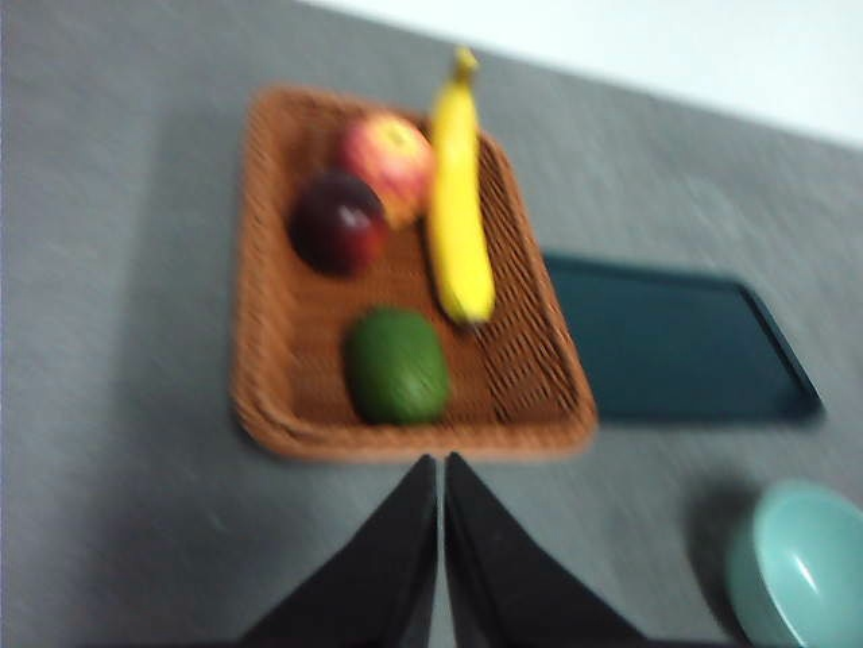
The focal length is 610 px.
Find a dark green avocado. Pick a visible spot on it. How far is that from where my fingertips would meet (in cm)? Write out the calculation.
Where the fingertips would meet: pixel (446, 472), depth ≈ 12.3 cm
Dark green avocado: pixel (398, 367), depth ≈ 32.1 cm
Ahead = object depth − fingertip depth = 32.1 − 12.3 = 19.8 cm
Right of the fingertips ≈ -2.4 cm
Down from the fingertips ≈ -0.7 cm
Distance = √(ahead² + right² + down²) = √(19.8² + (-2.4)² + (-0.7)²) = 20.0 cm
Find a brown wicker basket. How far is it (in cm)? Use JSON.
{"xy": [269, 407], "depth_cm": 27.8}
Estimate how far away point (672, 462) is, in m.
0.431
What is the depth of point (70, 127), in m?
0.422
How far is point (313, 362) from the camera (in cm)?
36.5
